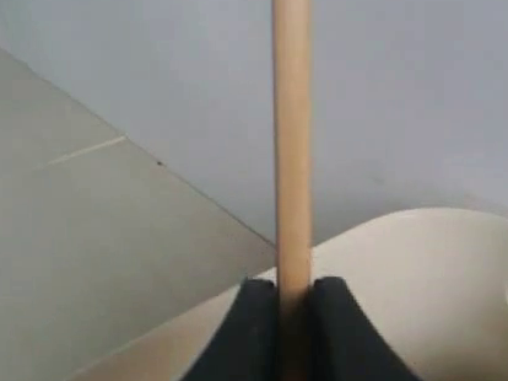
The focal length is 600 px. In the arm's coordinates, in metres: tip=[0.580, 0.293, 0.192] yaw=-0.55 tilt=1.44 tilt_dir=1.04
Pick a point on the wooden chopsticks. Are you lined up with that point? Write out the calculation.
Wooden chopsticks: pixel (291, 68)
Where the gripper would land if it went straight down: (292, 323)
Gap right in the image ~ 0.007 m
Gap up in the image ~ 0.006 m
Image right, in the arm's axes = (cos(yaw), sin(yaw)) = (cos(-0.55), sin(-0.55)) = (0.853, -0.523)
Image up, in the arm's axes = (-sin(yaw), cos(yaw)) = (0.523, 0.853)
Move = gap right * image right + gap up * image up = 0.007 * (0.853, -0.523) + 0.006 * (0.523, 0.853) = (0.009, 0.001) m
Goal = tip + move = (0.580, 0.293) + (0.009, 0.001) = (0.589, 0.294) m
Distance to move = sqrt(0.009**2 + 0.001**2) = 0.009 m
Lined up (within 0.02 m)? 0.009 < 0.02, so yes
